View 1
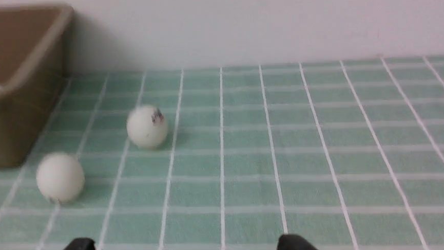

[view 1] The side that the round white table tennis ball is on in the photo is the left.
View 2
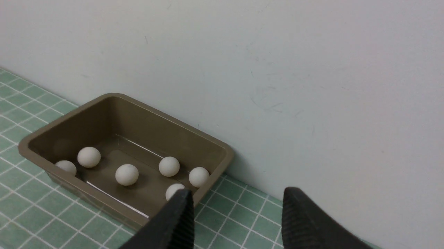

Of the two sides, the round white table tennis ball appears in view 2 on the left.
